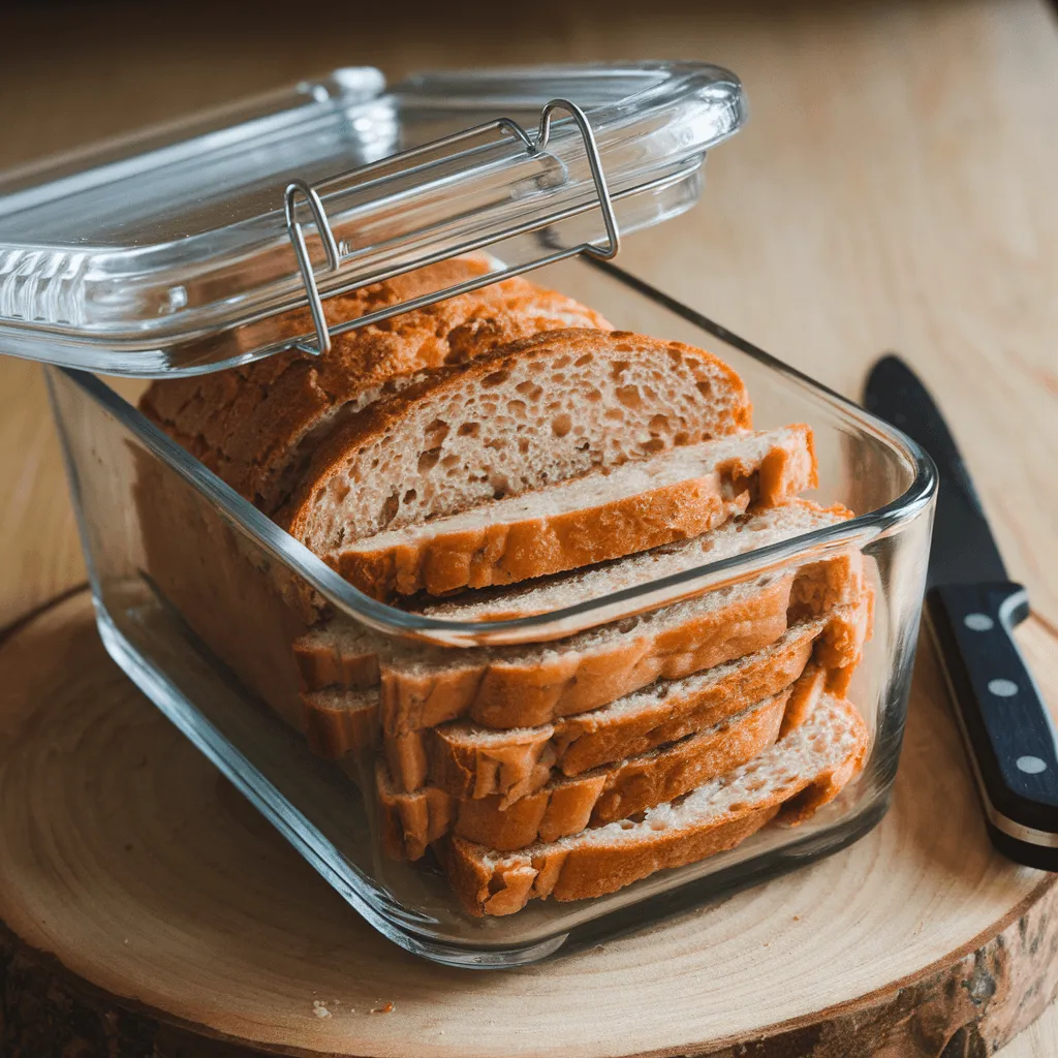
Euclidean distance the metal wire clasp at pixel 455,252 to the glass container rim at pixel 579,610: 0.086 meters.
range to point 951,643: 0.510 meters.
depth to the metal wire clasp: 0.430 meters.
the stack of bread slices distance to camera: 0.431 meters.
